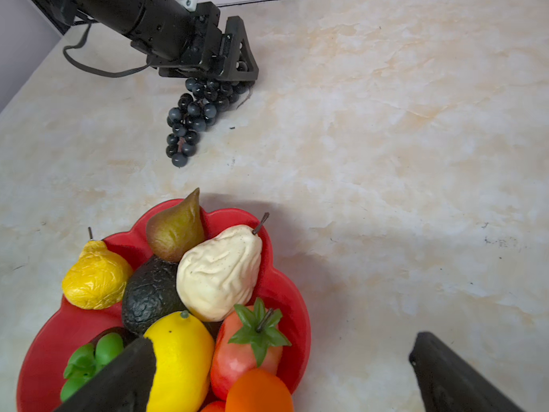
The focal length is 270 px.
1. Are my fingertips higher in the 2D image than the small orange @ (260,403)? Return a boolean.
True
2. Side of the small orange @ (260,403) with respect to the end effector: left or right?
left
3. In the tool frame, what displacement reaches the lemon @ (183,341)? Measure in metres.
left by 0.076, down by 0.090, forward by 0.071
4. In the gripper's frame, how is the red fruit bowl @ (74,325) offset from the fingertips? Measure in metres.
left by 0.206, down by 0.132, forward by 0.119
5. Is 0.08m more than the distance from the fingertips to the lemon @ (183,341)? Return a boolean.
False
